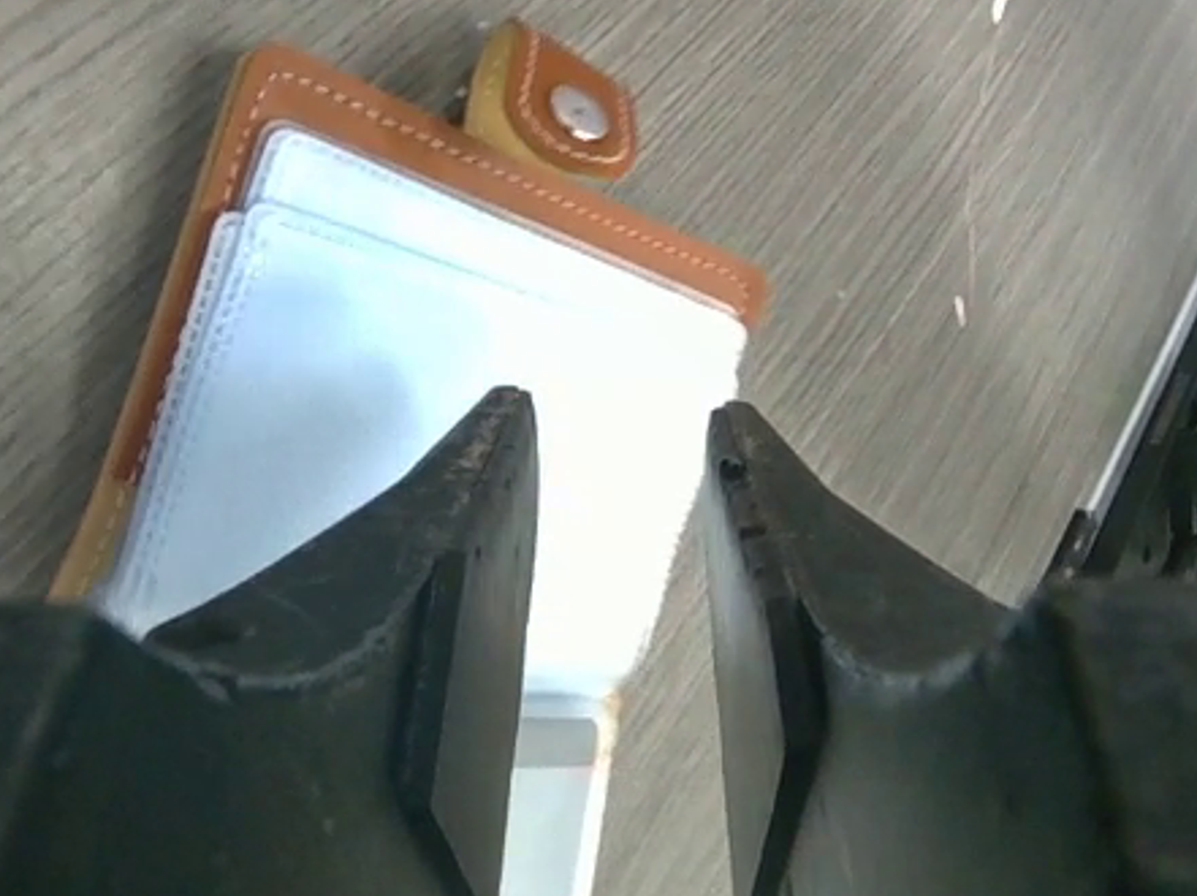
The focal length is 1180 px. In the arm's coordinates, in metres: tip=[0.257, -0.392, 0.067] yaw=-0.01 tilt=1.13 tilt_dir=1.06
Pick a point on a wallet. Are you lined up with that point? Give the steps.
Wallet: pixel (408, 270)
Where the gripper would land, going straight down: (414, 401)
Offset right in the picture: about -0.012 m
Offset up in the picture: about 0.019 m
Picture right, in the arm's axes = (cos(yaw), sin(yaw)) = (cos(-0.01), sin(-0.01)) = (1.000, -0.010)
Picture up, in the arm's axes = (-sin(yaw), cos(yaw)) = (0.010, 1.000)
Move = offset right * picture right + offset up * picture up = -0.012 * (1.000, -0.010) + 0.019 * (0.010, 1.000) = (-0.012, 0.019) m
Target = tip + move = (0.257, -0.392) + (-0.012, 0.019) = (0.245, -0.373) m
Length of the move = sqrt((-0.012)^2 + 0.019^2) = 0.022 m
Lined up (within 0.02 m)? 0.022 >= 0.02, so no
